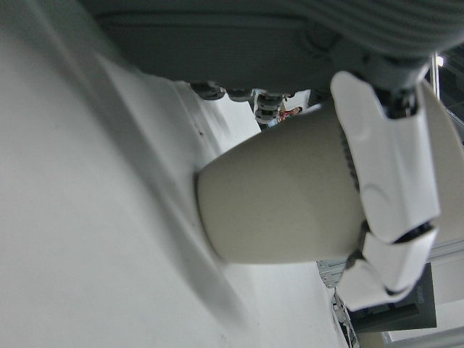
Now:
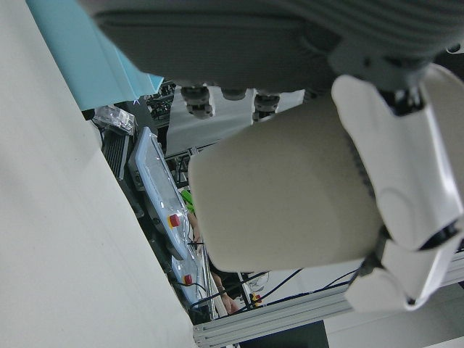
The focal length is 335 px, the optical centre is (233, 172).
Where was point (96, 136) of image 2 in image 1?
hidden
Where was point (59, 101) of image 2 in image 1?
hidden
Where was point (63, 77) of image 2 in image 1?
out of view
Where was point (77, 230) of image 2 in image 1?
hidden
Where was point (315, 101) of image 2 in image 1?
on the gripper
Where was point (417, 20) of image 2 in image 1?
on the gripper
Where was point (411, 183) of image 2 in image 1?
moved
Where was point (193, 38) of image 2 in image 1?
on the gripper
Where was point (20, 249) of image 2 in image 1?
hidden
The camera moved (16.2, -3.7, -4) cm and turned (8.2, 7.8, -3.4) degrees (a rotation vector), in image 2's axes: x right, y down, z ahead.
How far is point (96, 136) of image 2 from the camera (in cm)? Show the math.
In image 1: hidden, so can't triangulate
Depth by eye: about 74.0 cm
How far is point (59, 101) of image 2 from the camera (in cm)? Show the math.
In image 1: hidden, so can't triangulate
Depth by eye: about 45.8 cm
